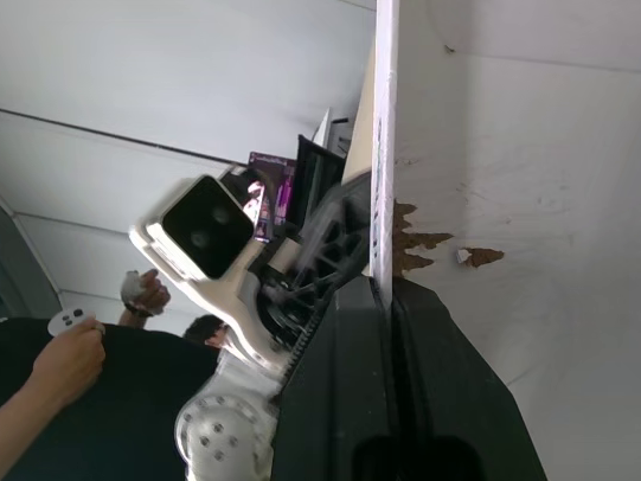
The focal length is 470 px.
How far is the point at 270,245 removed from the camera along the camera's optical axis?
9.00 inches

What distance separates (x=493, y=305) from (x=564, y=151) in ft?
0.15

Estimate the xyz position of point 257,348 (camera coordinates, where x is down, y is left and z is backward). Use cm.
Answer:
(5.4, 3.1, -23.4)

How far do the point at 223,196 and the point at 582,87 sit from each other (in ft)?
0.53

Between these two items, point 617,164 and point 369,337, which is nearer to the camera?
point 369,337

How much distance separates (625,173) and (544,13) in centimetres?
4.9

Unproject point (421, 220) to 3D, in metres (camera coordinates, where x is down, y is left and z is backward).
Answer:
(-0.005, -0.026, -0.119)

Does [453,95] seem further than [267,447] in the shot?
No

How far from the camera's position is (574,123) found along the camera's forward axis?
0.408ft

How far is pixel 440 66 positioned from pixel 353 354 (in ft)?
0.29

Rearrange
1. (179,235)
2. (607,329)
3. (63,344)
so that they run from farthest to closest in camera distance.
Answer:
(63,344)
(179,235)
(607,329)

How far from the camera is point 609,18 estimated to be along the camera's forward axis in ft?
0.43

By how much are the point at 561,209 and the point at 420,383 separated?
7.9cm

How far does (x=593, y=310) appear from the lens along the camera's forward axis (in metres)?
0.12

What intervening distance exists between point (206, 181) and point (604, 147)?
0.17 m

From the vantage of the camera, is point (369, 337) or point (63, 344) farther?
point (63, 344)

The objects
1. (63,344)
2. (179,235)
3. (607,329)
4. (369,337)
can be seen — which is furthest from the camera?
(63,344)

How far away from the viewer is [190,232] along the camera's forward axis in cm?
22.4

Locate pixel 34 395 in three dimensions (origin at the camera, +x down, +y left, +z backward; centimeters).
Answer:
(25.9, 47.8, -78.5)

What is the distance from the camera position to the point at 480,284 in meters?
0.12

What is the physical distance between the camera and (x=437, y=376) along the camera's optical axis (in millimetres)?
65

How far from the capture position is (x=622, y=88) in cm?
12.9

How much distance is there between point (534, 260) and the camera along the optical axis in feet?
0.38
